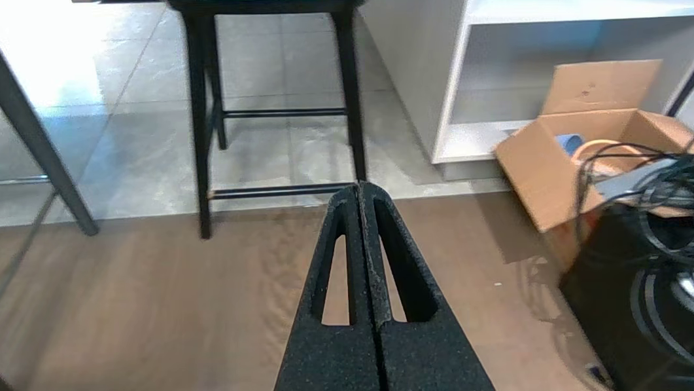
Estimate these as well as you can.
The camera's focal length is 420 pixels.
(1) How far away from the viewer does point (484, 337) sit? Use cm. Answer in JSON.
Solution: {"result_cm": 85.9}
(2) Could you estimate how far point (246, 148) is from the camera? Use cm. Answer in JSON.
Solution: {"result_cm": 131.5}
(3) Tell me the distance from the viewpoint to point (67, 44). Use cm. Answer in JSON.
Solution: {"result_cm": 187.8}
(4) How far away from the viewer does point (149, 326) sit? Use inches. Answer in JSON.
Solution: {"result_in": 33.3}
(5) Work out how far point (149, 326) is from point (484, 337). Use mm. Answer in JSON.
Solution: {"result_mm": 686}
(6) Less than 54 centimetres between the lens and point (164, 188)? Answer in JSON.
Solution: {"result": false}
